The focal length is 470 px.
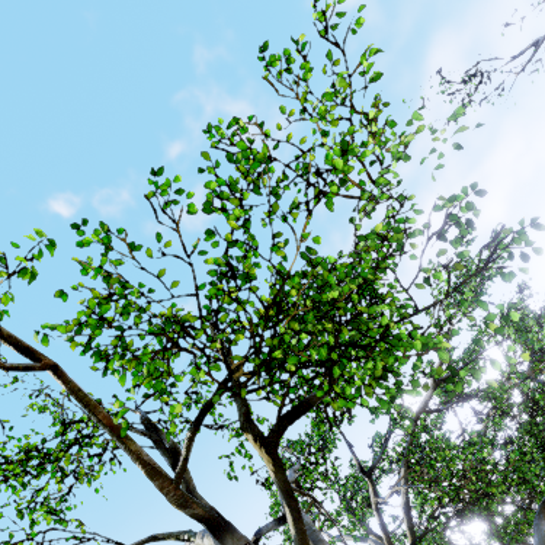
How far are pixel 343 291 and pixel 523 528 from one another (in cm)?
1419

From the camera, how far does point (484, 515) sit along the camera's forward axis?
565 inches

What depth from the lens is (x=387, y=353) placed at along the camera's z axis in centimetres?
533

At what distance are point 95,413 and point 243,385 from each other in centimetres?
222

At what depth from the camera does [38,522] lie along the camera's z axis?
306 inches

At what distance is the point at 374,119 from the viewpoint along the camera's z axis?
5779 millimetres

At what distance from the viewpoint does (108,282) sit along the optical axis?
507 cm

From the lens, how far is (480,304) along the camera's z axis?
5.31 m

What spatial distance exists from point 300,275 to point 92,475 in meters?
5.45

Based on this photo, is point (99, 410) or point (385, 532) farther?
point (385, 532)

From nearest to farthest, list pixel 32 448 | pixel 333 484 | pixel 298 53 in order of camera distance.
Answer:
1. pixel 298 53
2. pixel 32 448
3. pixel 333 484

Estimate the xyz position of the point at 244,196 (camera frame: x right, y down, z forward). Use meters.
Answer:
(-0.32, -0.80, 5.06)

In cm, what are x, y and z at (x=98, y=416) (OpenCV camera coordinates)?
(-252, 207, 634)

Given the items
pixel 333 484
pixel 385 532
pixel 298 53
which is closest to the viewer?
pixel 298 53

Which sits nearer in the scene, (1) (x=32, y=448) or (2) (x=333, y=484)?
(1) (x=32, y=448)

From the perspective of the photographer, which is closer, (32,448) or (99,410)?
(99,410)

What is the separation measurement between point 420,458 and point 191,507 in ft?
43.2

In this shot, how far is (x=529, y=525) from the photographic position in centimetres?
1451

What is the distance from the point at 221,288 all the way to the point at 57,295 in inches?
79.7

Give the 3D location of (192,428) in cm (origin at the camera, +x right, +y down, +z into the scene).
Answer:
(-114, 219, 633)

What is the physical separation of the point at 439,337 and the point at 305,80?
3553 millimetres

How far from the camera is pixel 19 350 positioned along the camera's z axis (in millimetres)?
6056

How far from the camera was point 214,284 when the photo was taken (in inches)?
218
